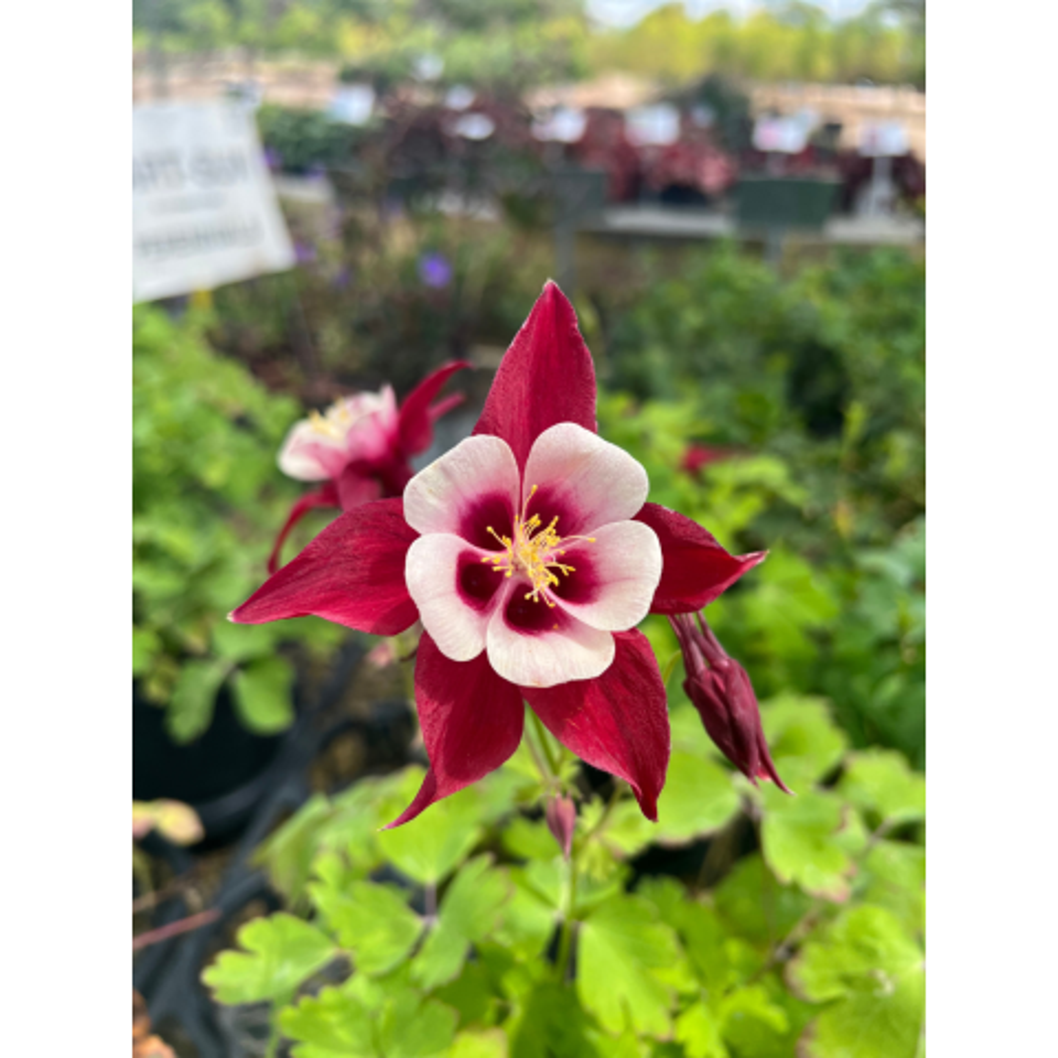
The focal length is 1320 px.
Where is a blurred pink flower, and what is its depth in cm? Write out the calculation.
Pixel: (362, 448)
Edges: (270, 558), (468, 366)
Apparent size = √((468 − 270)² + (558 − 366)²) = 276 px
Actual size ≈ 4.9 cm
Distance = focal length × actual size / apparent size = 1320 × 4.9 / 276 = 23.4 cm
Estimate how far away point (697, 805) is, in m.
0.252
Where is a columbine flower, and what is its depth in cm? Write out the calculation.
Pixel: (519, 578)
Edges: (501, 763), (545, 287)
Apparent size = √((545 − 501)² + (763 − 287)²) = 478 px
Actual size ≈ 7.4 cm
Distance = focal length × actual size / apparent size = 1320 × 7.4 / 478 = 20.4 cm
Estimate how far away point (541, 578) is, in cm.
20.6
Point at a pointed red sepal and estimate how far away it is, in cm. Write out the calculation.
Pixel: (616, 719)
Edges: (594, 679), (655, 821)
Apparent size = √((655 − 594)² + (821 − 679)²) = 155 px
Actual size ≈ 2.4 cm
Distance = focal length × actual size / apparent size = 1320 × 2.4 / 155 = 20.4 cm
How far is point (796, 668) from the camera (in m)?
0.325
